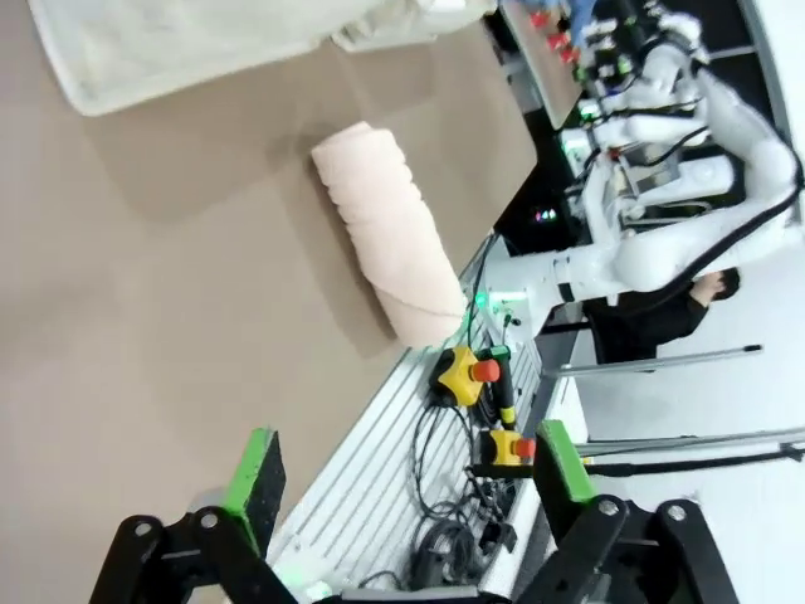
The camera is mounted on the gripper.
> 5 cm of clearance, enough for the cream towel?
No.
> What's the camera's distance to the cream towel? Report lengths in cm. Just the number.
39.2
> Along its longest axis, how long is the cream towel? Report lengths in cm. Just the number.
21.2
